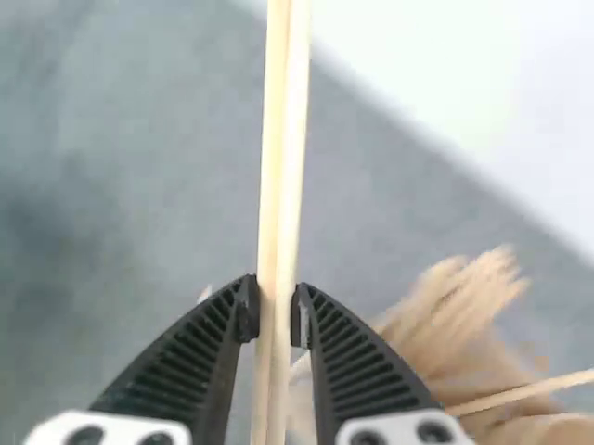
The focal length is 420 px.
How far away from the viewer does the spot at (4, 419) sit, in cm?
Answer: 26.5 centimetres.
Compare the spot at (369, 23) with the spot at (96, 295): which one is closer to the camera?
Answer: The spot at (96, 295).
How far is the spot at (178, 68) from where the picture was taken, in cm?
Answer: 42.3 centimetres.
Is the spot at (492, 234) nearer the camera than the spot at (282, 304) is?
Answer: Nope.
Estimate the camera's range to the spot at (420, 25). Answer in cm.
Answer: 40.1 centimetres.
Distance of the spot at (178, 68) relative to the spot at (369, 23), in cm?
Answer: 19.7 centimetres.
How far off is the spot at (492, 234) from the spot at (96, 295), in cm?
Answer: 39.1 centimetres.
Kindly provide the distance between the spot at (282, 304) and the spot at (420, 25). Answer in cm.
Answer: 36.9 centimetres.
